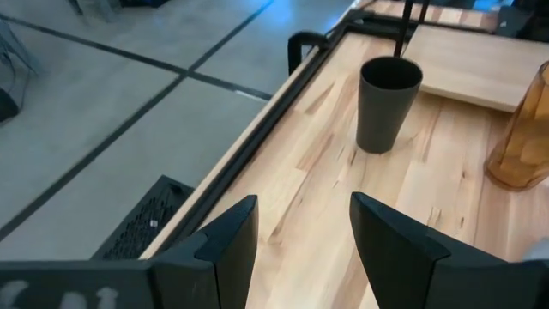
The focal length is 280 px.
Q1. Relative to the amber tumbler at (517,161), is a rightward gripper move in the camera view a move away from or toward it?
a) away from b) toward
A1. b) toward

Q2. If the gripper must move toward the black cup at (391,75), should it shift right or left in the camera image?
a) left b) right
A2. b) right

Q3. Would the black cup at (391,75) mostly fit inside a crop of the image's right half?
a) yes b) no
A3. a) yes

